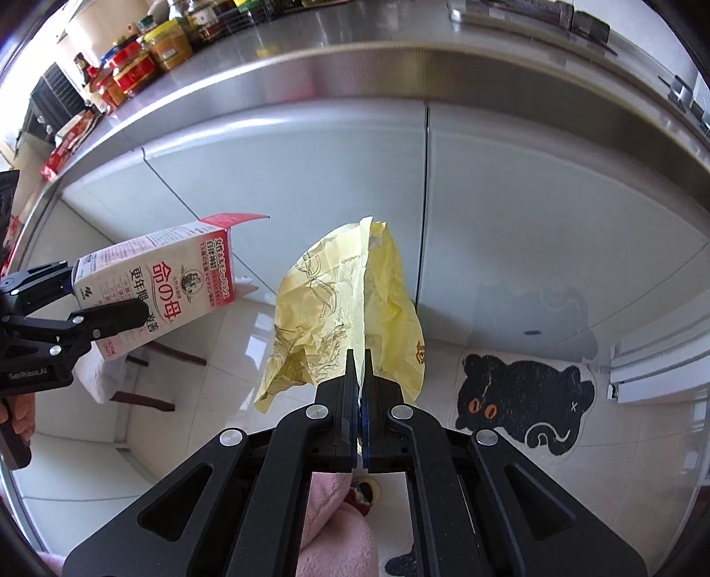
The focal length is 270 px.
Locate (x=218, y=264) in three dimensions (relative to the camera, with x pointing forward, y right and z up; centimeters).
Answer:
(16.8, -9.1, 1.8)

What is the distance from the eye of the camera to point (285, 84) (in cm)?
14.0

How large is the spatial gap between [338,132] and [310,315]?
0.15 meters

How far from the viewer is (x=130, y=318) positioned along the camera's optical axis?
0.391 feet

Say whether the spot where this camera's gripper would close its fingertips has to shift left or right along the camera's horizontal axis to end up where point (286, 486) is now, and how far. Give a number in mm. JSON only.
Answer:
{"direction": "left", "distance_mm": 17}

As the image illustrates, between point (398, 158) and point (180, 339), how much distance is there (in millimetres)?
1162

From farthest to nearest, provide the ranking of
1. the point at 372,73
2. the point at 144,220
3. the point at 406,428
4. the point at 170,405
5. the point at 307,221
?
the point at 170,405
the point at 144,220
the point at 307,221
the point at 372,73
the point at 406,428

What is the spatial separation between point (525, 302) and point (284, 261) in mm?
440

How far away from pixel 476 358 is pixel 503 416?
213 millimetres

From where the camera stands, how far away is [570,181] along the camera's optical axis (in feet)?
0.55

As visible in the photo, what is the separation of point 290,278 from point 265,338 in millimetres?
832

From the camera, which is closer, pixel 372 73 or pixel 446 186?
pixel 372 73

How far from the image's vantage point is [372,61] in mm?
115

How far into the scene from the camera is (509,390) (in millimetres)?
716

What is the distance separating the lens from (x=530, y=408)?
67.7cm

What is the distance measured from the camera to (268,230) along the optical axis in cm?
40.2

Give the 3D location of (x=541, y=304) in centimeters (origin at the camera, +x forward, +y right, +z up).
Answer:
(38.7, 31.9, -2.2)

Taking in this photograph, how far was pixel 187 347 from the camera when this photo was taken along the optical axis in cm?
97.9

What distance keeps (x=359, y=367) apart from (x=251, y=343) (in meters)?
0.92

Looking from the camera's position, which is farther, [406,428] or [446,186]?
[446,186]

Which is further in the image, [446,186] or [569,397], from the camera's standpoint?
[569,397]

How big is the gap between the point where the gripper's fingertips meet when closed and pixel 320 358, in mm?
31

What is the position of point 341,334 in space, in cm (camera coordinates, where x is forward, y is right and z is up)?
(14.3, -0.7, -2.3)

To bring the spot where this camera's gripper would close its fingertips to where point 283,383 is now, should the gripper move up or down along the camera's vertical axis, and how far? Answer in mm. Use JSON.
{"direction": "down", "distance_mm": 25}

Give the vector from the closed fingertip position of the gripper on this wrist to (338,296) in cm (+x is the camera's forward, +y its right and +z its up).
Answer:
(1.6, -0.9, 3.4)

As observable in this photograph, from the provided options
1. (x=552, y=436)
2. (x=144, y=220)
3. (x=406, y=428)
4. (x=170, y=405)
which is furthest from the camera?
(x=170, y=405)

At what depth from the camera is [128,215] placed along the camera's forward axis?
18.55 inches
